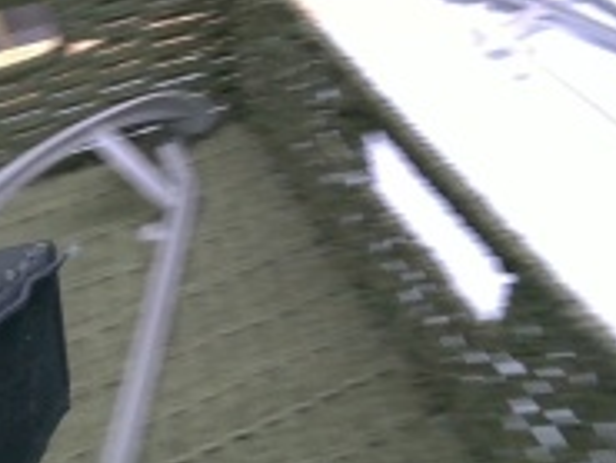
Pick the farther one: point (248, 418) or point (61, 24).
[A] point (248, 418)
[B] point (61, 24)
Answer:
[B]
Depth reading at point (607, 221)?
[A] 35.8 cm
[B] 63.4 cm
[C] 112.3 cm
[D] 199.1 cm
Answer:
[A]
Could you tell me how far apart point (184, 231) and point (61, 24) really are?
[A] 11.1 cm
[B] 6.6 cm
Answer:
[A]
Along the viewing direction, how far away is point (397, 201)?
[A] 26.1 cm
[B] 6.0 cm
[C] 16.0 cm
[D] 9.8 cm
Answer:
[A]
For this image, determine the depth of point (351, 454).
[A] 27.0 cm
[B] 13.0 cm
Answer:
[A]
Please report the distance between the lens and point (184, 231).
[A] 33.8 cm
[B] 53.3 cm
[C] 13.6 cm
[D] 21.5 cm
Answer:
[A]
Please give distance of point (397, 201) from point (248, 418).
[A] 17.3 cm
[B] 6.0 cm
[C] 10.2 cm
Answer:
[C]
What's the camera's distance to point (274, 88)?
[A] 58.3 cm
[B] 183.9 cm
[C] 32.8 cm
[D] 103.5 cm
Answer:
[C]
